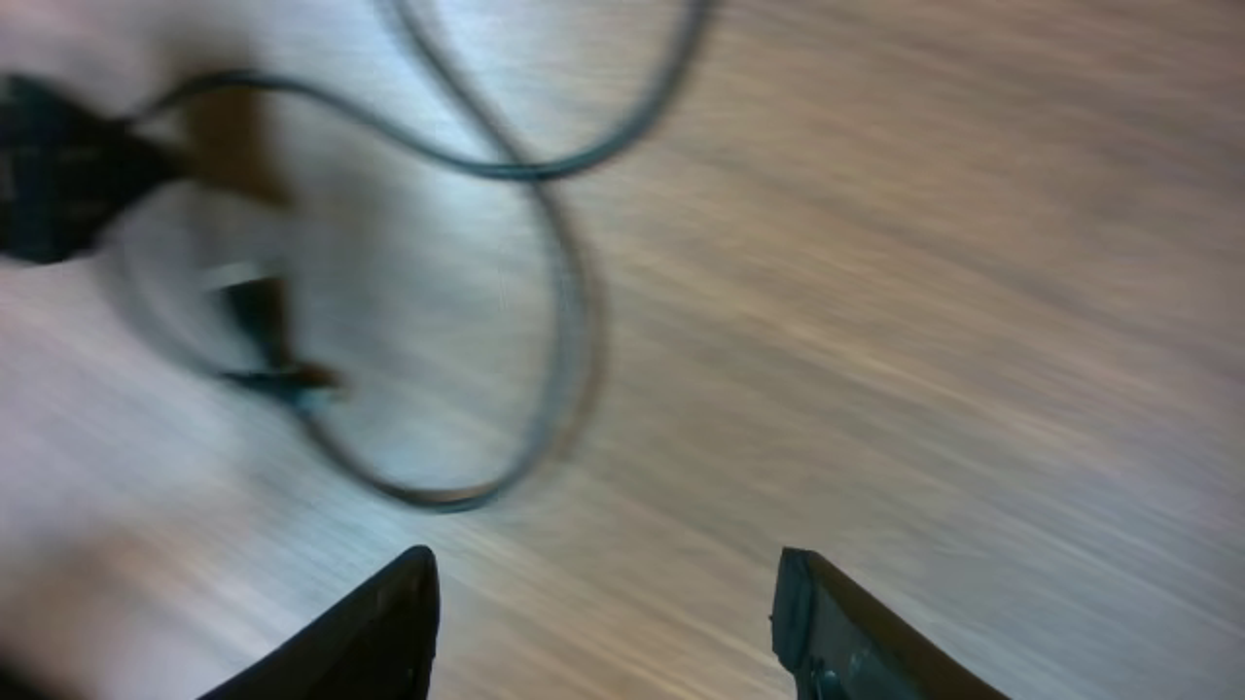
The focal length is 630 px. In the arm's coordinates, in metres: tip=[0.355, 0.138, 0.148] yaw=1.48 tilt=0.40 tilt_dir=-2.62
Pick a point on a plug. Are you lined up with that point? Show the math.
Plug: pixel (80, 168)
Spot straight below the gripper: (712, 396)
Gap right in the image ≈ -0.235 m
Gap up in the image ≈ 0.086 m
Image right, in the arm's axes = (cos(yaw), sin(yaw)) = (cos(1.48), sin(1.48)) = (0.091, 0.996)
Image up, in the arm's axes = (-sin(yaw), cos(yaw)) = (-0.996, 0.091)
Move = gap right × image right + gap up × image up = -0.235 × (0.091, 0.996) + 0.086 × (-0.996, 0.091) = (-0.107, -0.226) m
Goal = tip + move = (0.355, 0.138) + (-0.107, -0.226) = (0.248, -0.088) m
Distance to move = √((-0.107)² + (-0.226)²) = 0.250 m
Lined up (within 0.02 m)? 0.250 ≥ 0.02, so no
